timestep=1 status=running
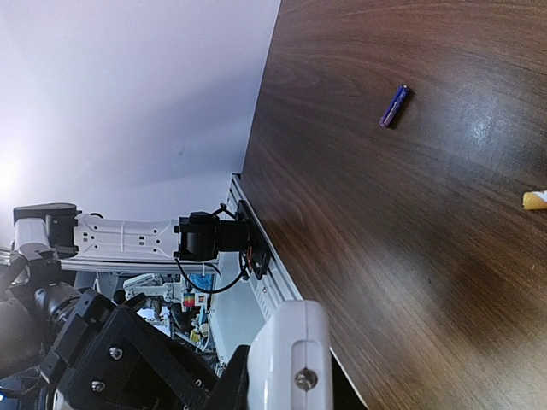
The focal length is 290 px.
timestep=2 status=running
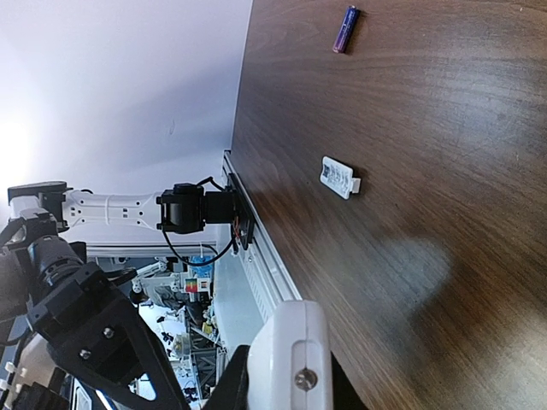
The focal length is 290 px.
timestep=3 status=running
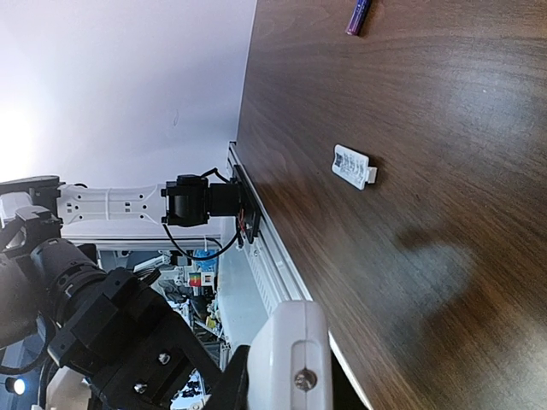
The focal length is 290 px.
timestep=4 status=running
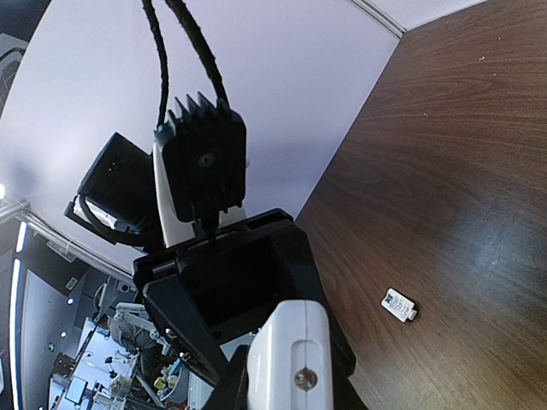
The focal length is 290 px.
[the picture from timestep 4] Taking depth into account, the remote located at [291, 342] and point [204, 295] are 0.104 m apart.
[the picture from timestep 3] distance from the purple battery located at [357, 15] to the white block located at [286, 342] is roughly 0.227 m
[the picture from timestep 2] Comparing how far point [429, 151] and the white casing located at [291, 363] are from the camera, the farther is point [429, 151].
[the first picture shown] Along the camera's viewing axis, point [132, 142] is 0.609 m out.
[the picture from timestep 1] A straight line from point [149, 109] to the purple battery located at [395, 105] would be 0.544 m long.
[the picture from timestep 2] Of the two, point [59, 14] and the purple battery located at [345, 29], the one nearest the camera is the purple battery located at [345, 29].
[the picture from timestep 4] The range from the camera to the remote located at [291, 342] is 0.061 m.
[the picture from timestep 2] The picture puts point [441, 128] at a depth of 0.139 m.
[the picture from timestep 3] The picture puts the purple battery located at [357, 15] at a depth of 0.188 m.
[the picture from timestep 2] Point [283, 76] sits 0.357 m from the camera.
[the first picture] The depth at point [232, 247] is 0.547 m.
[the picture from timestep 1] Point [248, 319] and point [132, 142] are 0.478 m apart.
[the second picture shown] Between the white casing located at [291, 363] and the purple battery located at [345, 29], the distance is 0.238 m.
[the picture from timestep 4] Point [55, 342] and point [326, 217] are 5.064 m apart.
